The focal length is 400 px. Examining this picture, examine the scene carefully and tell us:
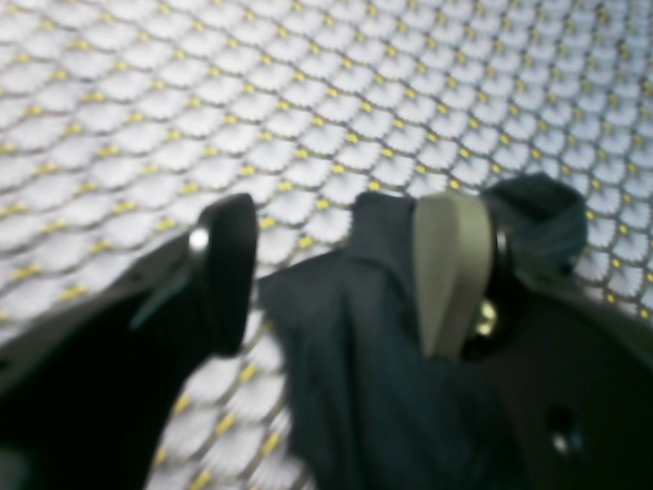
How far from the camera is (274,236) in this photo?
10.10 inches

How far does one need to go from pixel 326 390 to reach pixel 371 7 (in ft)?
0.935

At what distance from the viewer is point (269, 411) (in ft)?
0.747

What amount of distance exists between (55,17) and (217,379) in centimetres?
26.8

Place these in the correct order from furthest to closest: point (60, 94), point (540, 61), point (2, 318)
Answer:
point (540, 61) > point (60, 94) > point (2, 318)

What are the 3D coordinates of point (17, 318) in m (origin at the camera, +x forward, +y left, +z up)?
(0.225, 0.171, -0.041)

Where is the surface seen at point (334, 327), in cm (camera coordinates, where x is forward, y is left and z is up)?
(23.5, -0.5, -4.9)

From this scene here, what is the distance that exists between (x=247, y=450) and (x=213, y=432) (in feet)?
0.070

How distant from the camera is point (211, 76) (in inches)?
11.02

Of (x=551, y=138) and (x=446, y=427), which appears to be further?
(x=551, y=138)

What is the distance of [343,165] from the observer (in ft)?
0.904

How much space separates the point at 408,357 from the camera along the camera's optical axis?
9.13 inches

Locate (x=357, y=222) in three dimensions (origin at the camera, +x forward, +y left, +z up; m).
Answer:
(0.260, -0.021, 0.015)

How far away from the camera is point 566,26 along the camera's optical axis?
333 mm

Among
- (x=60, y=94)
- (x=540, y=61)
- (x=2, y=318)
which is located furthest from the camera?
(x=540, y=61)

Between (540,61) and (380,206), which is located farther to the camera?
(540,61)

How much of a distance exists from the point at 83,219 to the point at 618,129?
1.318 feet

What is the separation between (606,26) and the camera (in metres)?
0.339

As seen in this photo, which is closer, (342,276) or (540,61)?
(342,276)

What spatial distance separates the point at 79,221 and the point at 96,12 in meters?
0.153

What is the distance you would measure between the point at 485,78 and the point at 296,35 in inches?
5.98

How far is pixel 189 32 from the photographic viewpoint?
28.6cm

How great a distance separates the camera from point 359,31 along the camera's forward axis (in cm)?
30.4
